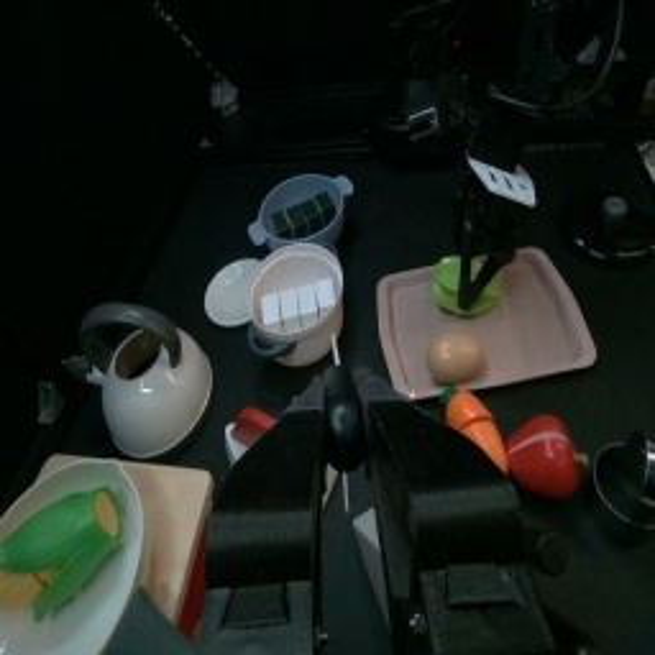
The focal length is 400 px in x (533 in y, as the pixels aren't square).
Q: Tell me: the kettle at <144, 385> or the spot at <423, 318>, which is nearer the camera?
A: kettle at <144, 385>
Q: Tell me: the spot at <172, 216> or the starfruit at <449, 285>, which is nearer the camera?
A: starfruit at <449, 285>
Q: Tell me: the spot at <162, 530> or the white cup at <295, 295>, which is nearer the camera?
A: spot at <162, 530>
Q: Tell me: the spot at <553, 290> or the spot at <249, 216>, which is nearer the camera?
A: spot at <553, 290>
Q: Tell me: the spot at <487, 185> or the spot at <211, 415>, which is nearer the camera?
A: spot at <487, 185>
